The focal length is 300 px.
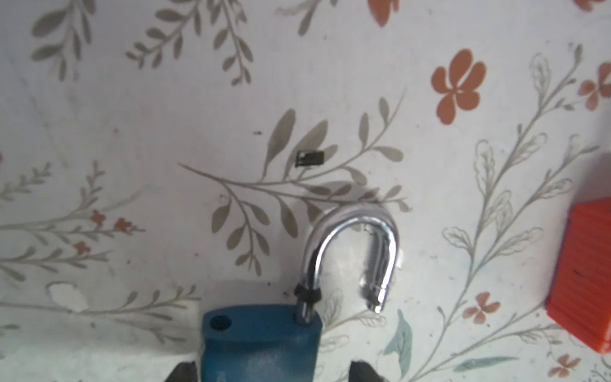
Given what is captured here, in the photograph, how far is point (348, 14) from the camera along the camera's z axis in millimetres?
77

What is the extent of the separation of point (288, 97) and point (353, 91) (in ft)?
0.058

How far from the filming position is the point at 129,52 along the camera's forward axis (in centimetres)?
6.8

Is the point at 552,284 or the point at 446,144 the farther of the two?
the point at 552,284

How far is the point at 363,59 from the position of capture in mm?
81

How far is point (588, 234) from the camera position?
109mm

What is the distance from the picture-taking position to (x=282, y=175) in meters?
0.086

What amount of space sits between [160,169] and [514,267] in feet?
0.410

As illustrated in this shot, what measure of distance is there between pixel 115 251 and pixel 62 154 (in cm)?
2.8

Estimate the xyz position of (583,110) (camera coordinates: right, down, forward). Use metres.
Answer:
(0.083, -0.022, 0.103)

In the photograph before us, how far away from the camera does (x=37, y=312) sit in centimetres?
8.1

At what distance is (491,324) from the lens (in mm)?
126

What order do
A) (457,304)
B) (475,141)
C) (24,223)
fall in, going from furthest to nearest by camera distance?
1. (457,304)
2. (475,141)
3. (24,223)

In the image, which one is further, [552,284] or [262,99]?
[552,284]

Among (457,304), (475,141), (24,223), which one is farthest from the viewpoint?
(457,304)

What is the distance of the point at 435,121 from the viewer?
3.62 inches

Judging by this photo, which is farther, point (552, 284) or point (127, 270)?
point (552, 284)

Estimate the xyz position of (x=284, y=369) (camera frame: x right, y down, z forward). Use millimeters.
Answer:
(-7, 52, 92)

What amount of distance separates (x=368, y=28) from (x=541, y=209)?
8.4cm

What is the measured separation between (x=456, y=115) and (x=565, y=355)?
123 millimetres

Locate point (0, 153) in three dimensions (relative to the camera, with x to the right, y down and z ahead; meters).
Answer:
(-0.074, -0.009, 0.067)

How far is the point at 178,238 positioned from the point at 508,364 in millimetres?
145

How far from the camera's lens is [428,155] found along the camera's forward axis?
0.095 metres
